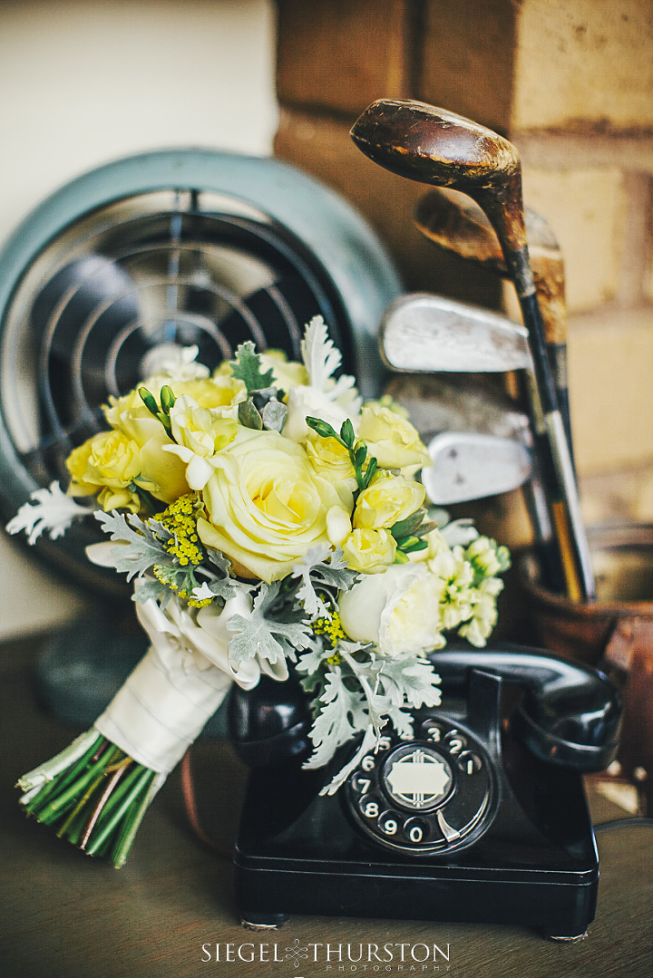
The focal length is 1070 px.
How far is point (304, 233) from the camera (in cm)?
77.7
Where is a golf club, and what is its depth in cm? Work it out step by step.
Position in the image: (501, 201)
Edges: (422, 103), (594, 596)
Size in the image = √((594 - 422)² + (596 - 103)²) = 522 px
True size ≈ 29.7 cm
Depth = focal length · true size / size in the image = 1070 · 29.7 / 522 = 60.9 cm
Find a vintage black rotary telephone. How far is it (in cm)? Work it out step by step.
Position in the image: (434, 800)
Edges: (238, 841), (611, 759)
Size in the image = √((611 - 238)² + (841 - 759)²) = 382 px
True size ≈ 22.5 cm
Depth = focal length · true size / size in the image = 1070 · 22.5 / 382 = 63.0 cm
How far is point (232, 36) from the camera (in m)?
0.91
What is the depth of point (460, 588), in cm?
65.5
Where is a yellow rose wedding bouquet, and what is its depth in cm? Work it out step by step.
Position in the image: (258, 571)
Edges: (66, 837), (384, 399)
Size in the image = √((384 - 66)² + (837 - 399)²) = 541 px
True size ≈ 30.4 cm
Depth = focal length · true size / size in the image = 1070 · 30.4 / 541 = 60.1 cm
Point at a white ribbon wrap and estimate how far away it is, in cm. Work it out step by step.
Position in the image: (179, 681)
Edges: (127, 753), (243, 591)
Size in the image = √((243 - 127)² + (753 - 591)²) = 199 px
True size ≈ 11.9 cm
Depth = focal length · true size / size in the image = 1070 · 11.9 / 199 = 64.0 cm
